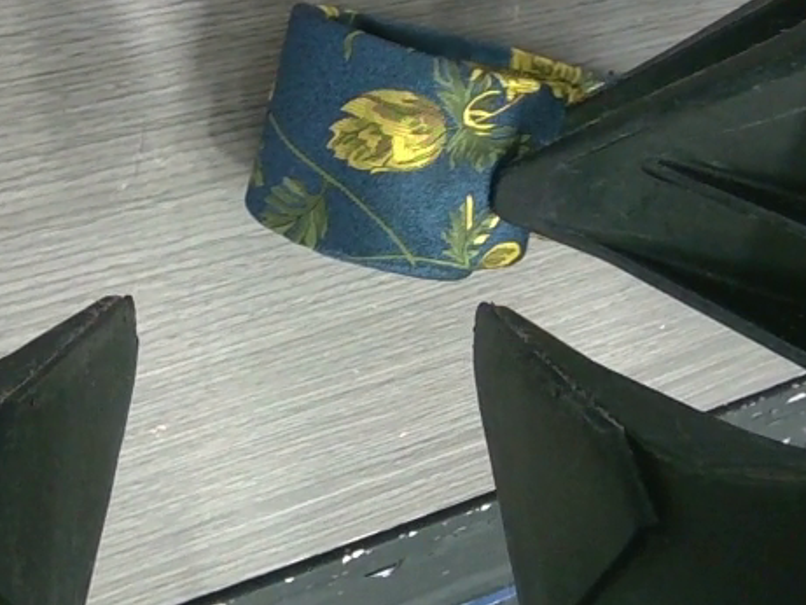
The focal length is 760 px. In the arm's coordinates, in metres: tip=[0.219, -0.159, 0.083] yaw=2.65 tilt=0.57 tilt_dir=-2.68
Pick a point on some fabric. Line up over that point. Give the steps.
Fabric: at (409, 107)
Where the gripper would land: (216, 189)
Error right in the image ≈ 0.032 m
Error up in the image ≈ 0.034 m
Image right, in the arm's axes = (cos(yaw), sin(yaw)) = (cos(2.65), sin(2.65)) = (-0.882, 0.472)
Image up, in the arm's axes = (-sin(yaw), cos(yaw)) = (-0.472, -0.882)
Move = error right × image right + error up × image up = 0.032 × (-0.882, 0.472) + 0.034 × (-0.472, -0.882) = (-0.044, -0.015) m
Target = tip + move = (0.219, -0.159) + (-0.044, -0.015) = (0.175, -0.174) m
Distance to move = √((-0.044)² + (-0.015)²) = 0.046 m
Lined up to begin with (within 0.02 m)? 0.046 ≥ 0.02, so no
